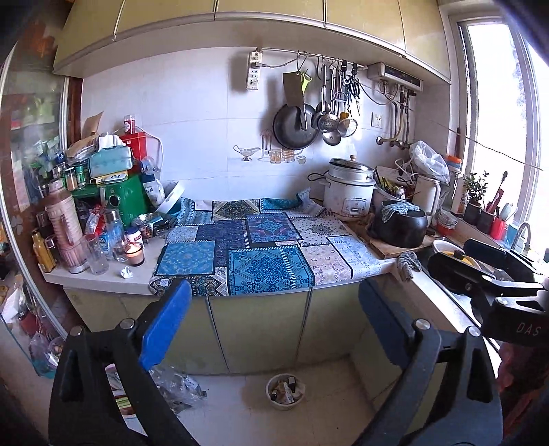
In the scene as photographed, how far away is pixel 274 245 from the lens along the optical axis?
771 millimetres

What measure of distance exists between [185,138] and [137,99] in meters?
0.357

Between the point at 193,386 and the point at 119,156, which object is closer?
the point at 119,156

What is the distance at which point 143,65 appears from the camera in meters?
0.672

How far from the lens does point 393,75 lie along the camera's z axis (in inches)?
31.08

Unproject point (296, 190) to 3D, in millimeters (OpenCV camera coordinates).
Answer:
(116, -163, 1117)

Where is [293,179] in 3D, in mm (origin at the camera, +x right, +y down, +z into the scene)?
(94, -220, 1088)

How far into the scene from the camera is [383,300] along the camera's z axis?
8.7 cm

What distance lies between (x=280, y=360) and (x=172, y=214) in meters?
0.862

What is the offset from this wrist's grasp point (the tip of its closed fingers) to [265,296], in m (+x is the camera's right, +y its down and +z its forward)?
(-0.030, 0.207, 0.516)

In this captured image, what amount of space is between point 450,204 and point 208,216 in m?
1.319

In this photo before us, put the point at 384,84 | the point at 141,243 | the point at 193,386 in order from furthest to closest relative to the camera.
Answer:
the point at 384,84 → the point at 193,386 → the point at 141,243

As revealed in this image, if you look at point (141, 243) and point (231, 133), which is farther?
point (231, 133)

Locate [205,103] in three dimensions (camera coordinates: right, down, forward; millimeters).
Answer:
(-330, -554, 843)

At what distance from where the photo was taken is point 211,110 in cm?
86.5

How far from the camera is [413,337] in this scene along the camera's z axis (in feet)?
0.204

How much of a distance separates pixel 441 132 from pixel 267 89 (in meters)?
1.004

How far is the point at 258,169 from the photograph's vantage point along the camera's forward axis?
1.034 meters

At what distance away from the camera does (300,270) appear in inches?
25.43

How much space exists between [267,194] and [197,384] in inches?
42.82

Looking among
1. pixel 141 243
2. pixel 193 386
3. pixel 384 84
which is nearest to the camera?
pixel 141 243

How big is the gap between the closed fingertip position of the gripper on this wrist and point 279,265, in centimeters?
54.6

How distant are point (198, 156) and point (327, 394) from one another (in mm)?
1378

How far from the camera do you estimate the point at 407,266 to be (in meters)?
0.621

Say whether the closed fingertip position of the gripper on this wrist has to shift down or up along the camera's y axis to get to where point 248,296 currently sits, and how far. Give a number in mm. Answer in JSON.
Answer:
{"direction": "down", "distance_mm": 201}

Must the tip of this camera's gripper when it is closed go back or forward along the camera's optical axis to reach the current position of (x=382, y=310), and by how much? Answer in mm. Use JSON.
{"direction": "back", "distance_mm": 45}
